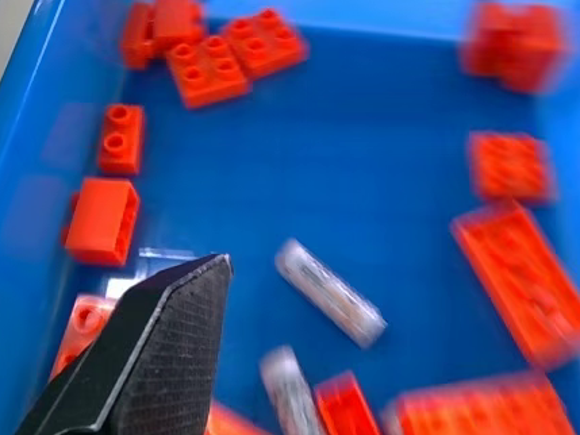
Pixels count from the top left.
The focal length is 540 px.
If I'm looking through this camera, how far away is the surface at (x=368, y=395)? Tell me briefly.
Close to 7.1 inches.
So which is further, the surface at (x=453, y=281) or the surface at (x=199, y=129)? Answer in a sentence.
My answer is the surface at (x=199, y=129).
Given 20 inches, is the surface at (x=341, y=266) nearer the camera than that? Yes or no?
yes
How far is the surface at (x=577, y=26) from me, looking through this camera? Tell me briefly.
Depth: 8.4 inches.
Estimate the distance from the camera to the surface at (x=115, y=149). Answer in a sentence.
It's 8.6 inches away.
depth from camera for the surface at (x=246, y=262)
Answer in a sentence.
The camera is 8.0 inches from the surface at (x=246, y=262).
